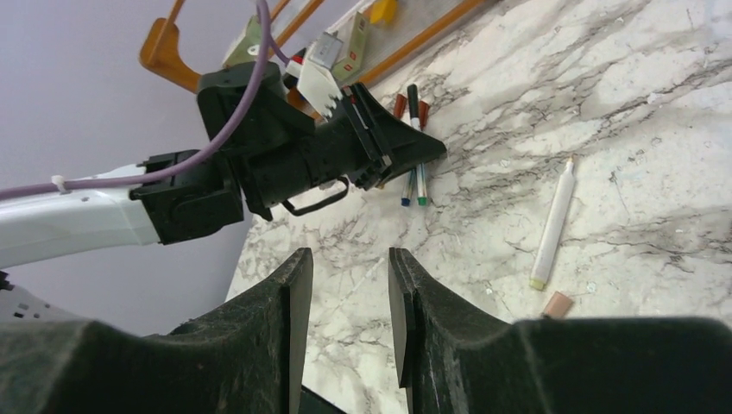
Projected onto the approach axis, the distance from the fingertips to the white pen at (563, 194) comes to 11.7 cm.
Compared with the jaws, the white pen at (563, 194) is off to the right.
